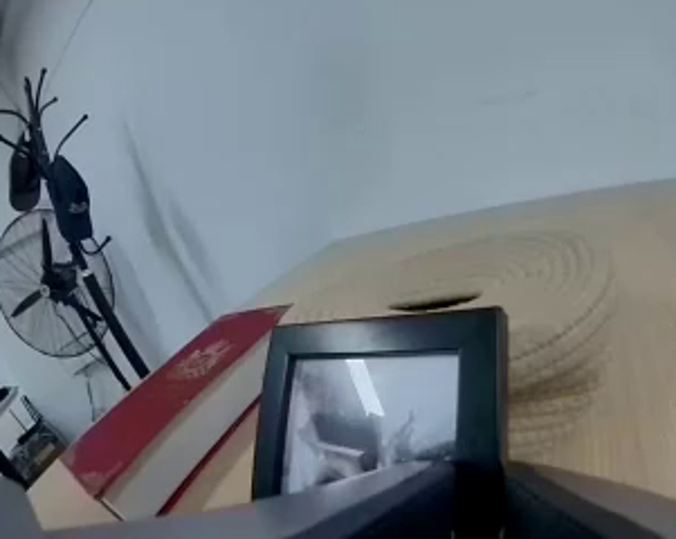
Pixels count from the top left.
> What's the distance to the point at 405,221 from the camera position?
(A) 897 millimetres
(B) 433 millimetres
(A) 897 millimetres
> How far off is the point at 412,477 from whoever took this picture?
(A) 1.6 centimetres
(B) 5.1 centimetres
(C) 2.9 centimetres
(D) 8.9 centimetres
(D) 8.9 centimetres
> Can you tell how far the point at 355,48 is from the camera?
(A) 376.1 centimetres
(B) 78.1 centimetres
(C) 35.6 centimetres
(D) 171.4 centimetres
(B) 78.1 centimetres
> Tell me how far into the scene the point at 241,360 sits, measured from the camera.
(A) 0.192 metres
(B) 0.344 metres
(B) 0.344 metres
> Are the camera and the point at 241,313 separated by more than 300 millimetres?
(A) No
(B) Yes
(B) Yes
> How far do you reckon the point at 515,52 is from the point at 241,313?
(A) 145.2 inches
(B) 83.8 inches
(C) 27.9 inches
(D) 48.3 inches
(C) 27.9 inches
